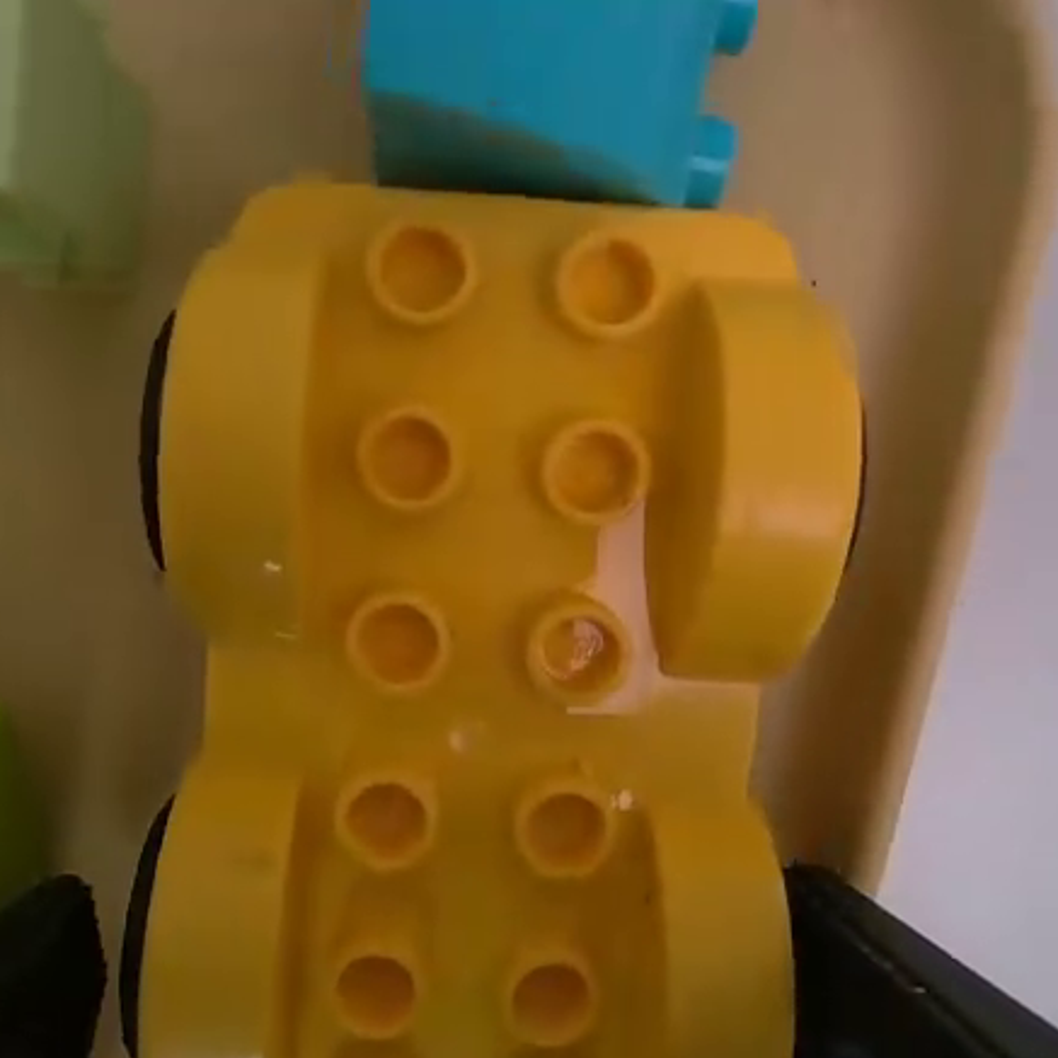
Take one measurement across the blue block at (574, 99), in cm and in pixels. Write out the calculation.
True size ≈ 2.9 cm
Endpoints: (369, 99), (703, 99)
Size in pixels = 703 − 369 = 334 px
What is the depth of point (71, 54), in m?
0.080
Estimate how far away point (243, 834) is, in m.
0.074
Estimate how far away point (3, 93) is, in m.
0.072
